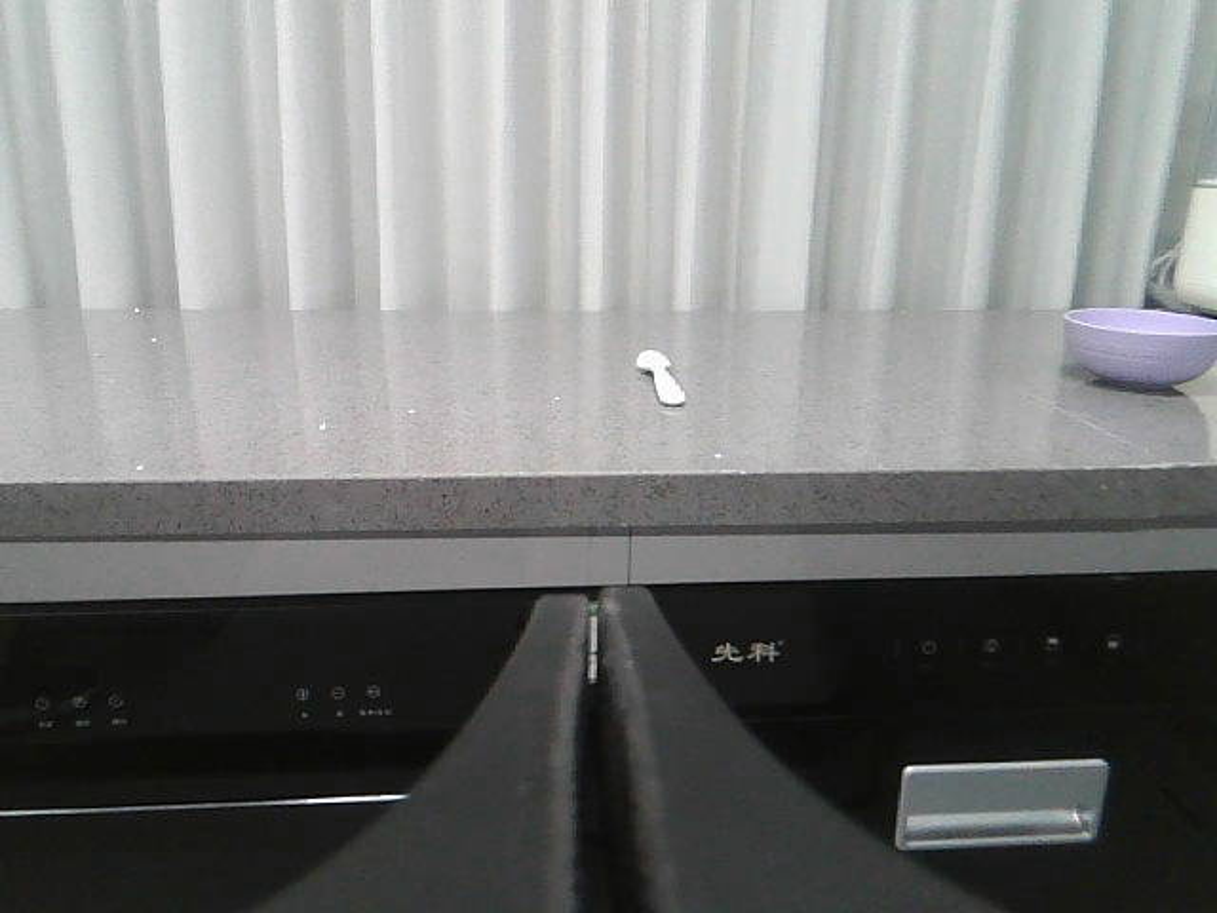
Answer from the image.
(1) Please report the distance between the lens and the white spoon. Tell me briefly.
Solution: Close to 89.9cm.
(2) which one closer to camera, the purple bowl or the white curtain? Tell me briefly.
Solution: The purple bowl is the nearer one.
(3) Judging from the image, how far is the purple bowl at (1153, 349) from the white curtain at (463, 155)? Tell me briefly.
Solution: approx 80.5cm
